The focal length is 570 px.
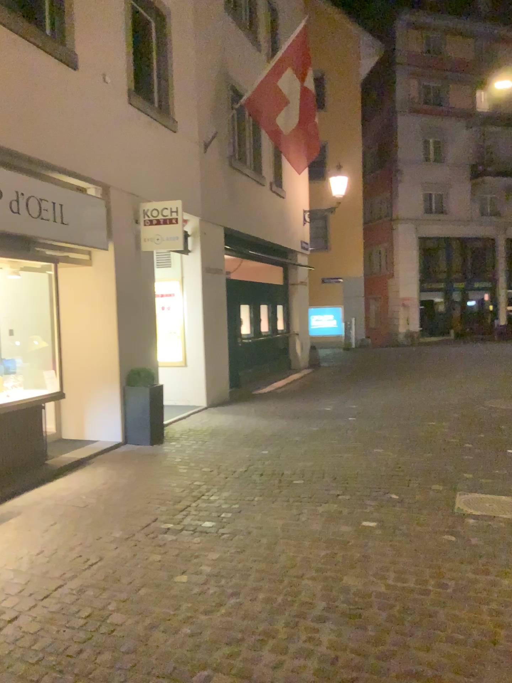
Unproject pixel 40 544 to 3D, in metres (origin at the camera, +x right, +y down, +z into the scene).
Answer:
(-1.51, 1.47, 3.97)

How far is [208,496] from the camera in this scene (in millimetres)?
4820

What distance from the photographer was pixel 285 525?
407 centimetres

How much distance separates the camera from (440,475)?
16.3 feet

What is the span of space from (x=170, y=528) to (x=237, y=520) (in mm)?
495

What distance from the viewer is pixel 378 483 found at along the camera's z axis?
4.87 m

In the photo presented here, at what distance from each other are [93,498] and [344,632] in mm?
2791

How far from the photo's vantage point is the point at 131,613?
302 centimetres

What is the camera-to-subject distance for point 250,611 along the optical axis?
2.95 m

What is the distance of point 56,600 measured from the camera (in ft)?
10.5

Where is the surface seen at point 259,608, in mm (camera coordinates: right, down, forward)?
(20, 1440, 2975)

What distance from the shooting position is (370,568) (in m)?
3.33

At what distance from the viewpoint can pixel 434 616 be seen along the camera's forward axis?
2.79 metres

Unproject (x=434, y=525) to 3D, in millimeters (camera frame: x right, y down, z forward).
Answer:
(1239, 1320, 3904)
